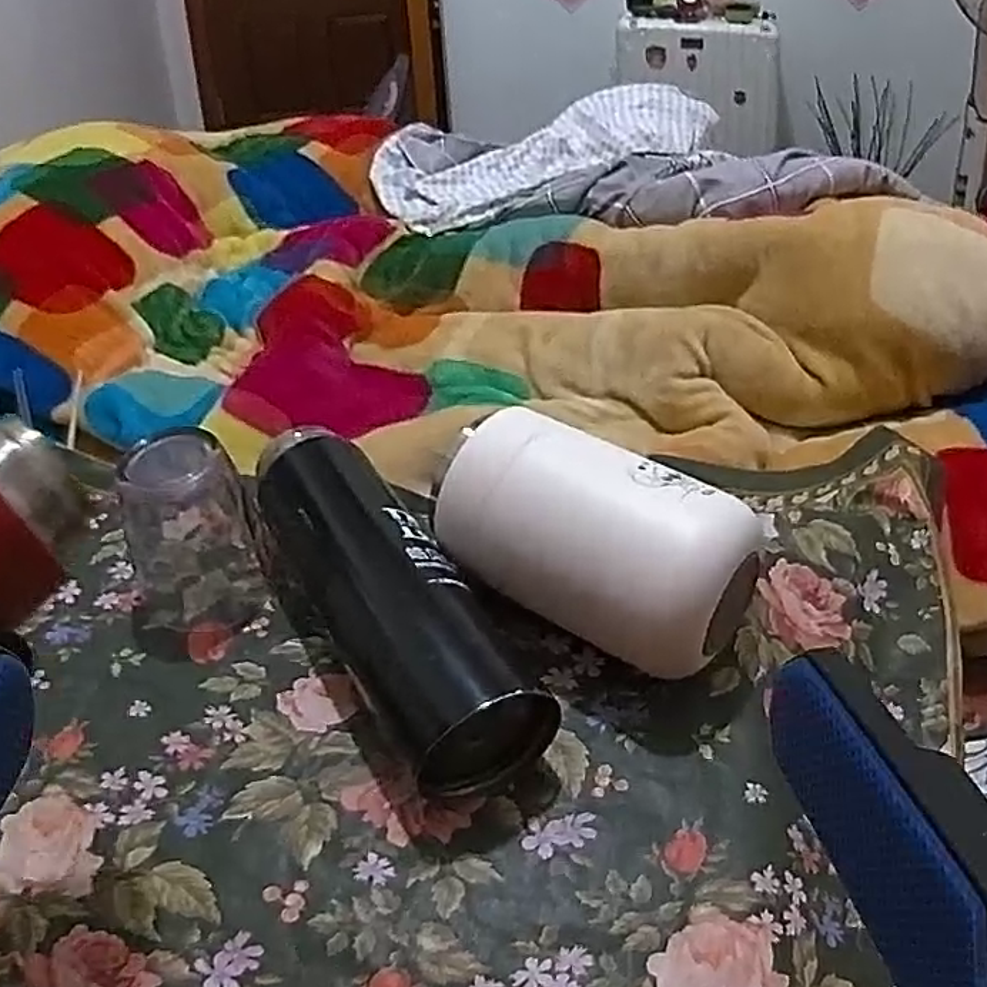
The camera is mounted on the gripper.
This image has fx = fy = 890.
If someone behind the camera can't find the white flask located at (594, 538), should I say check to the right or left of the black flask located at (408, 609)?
Right

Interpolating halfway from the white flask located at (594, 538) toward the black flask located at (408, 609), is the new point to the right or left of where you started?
Left

